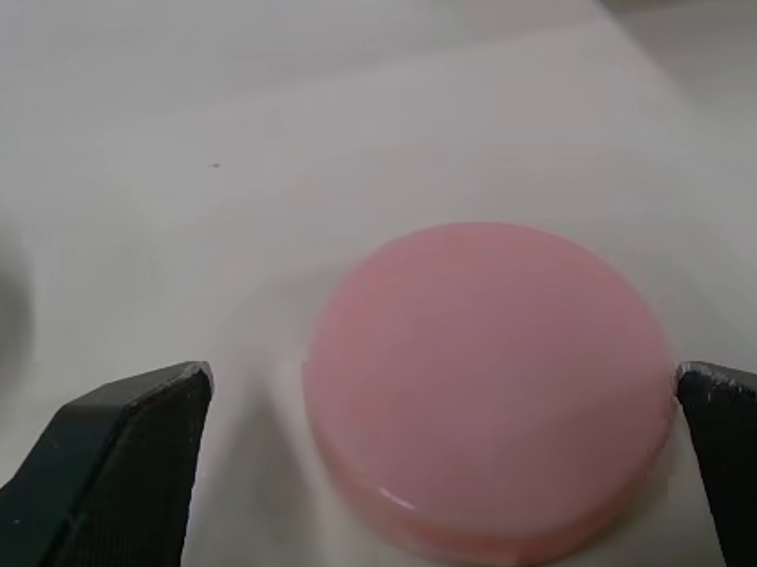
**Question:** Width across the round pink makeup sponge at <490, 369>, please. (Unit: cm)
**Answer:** around 4.9 cm

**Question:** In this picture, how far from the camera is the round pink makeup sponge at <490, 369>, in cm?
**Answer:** around 9.6 cm

